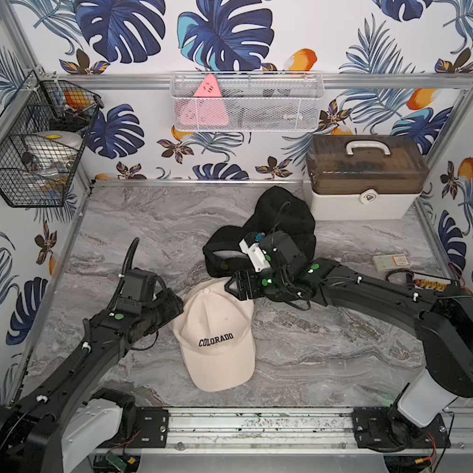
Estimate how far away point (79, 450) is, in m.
0.53
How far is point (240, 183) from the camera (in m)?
1.27
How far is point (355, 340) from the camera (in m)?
0.89
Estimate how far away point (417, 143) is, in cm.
114.7
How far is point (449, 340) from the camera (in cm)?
45.1
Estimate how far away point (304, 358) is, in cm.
86.1
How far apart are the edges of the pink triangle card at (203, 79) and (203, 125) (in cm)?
11.6
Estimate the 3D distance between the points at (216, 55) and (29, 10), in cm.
45.2
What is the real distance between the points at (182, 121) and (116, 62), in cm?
23.6
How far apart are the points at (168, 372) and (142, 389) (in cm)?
6.8
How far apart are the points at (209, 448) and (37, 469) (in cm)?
43.9
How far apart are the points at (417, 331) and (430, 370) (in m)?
0.06
